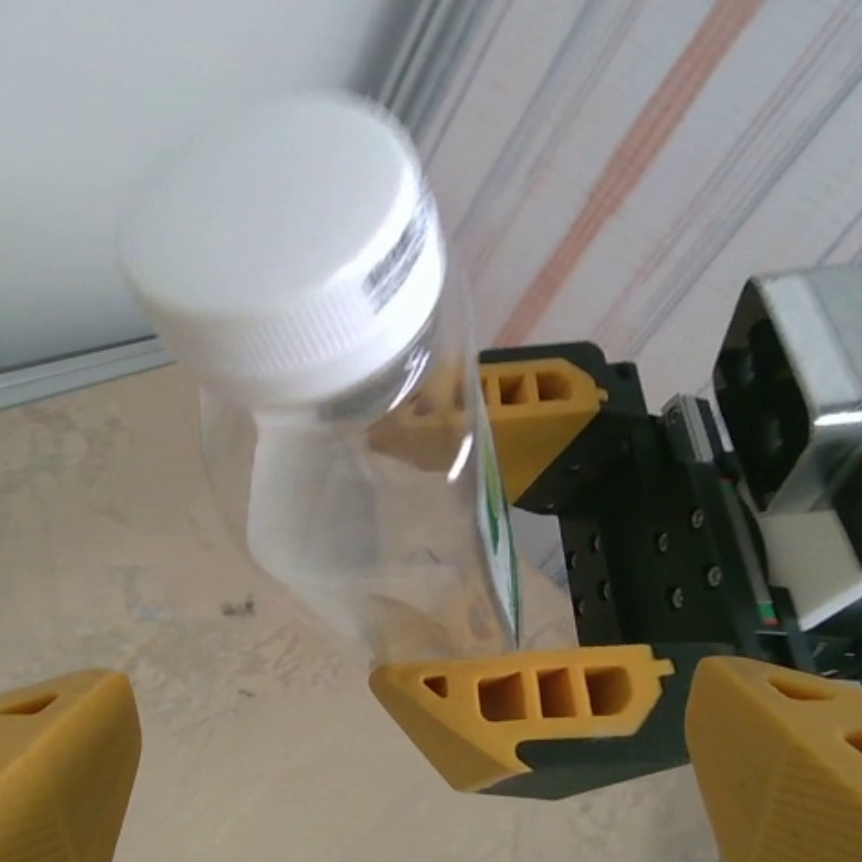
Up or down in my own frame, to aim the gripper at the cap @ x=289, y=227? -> Up
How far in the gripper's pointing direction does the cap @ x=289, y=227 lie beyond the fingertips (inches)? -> Approx. 0.6 in
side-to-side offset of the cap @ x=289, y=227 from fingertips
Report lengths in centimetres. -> Left 1.4 cm
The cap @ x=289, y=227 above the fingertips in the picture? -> Yes
